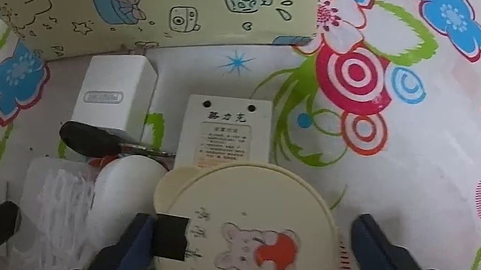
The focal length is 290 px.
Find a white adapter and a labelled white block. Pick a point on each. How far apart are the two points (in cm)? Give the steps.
White adapter: pixel (116, 96), depth ≈ 14.4 cm
Labelled white block: pixel (227, 128), depth ≈ 14.1 cm
Difference in the image plane ≈ 6.4 cm
Depth difference = 14.4 - 14.1 = 0.3 cm
Distance = √(difference in the image plane² + depth difference²) = √(6.4² + 0.3²) = 6.4 cm
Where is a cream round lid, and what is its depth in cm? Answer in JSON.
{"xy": [251, 251], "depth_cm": 10.5}
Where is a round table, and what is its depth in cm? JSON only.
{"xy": [436, 148], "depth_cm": 15.7}
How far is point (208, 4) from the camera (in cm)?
13.7
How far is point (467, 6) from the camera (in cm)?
20.0
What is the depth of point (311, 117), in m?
0.164
